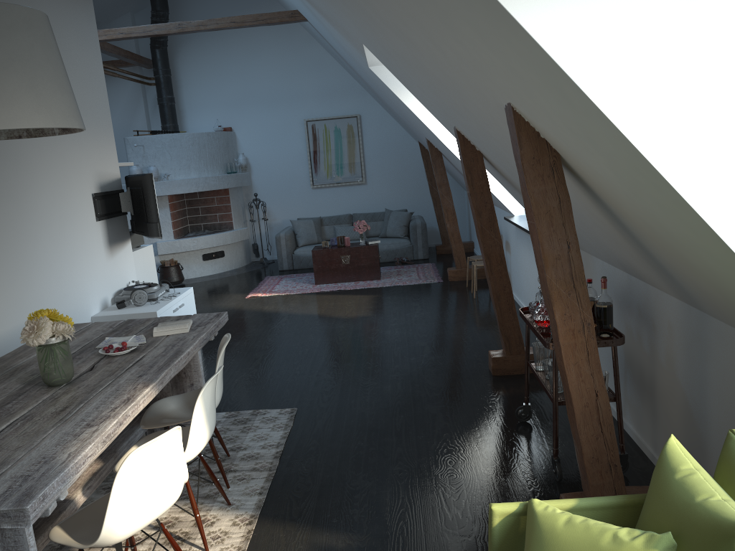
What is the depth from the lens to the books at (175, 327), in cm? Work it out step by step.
Opposite edges: (153, 330), (191, 325)
Actual size across the view ≈ 23.6 cm
Size in the image = √((191 - 153)² + (330 - 325)²) = 38 px
Focal length ≈ 640 px
Depth = focal length · actual size / size in the image = 640 · 23.6 / 38 = 397.5 cm
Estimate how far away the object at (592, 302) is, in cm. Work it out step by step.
Opposite edges: (587, 278), (595, 324)
Actual size across the view ≈ 25.4 cm
Size in the image = √((595 - 587)² + (324 - 278)²) = 47 px
Depth = focal length · actual size / size in the image = 640 · 25.4 / 47 = 345.9 cm
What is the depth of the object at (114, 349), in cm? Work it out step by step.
Opposite edges: (103, 350), (127, 345)
Actual size across the view ≈ 13.2 cm
Size in the image = √((127 - 103)² + (350 - 345)²) = 25 px
Depth = focal length · actual size / size in the image = 640 · 13.2 / 25 = 337.9 cm
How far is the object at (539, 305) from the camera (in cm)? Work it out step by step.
Opposite edges: (538, 288), (548, 327)
Actual size across the view ≈ 22.2 cm
Size in the image = √((548 - 538)² + (327 - 288)²) = 40 px
Depth = focal length · actual size / size in the image = 640 · 22.2 / 40 = 355.2 cm
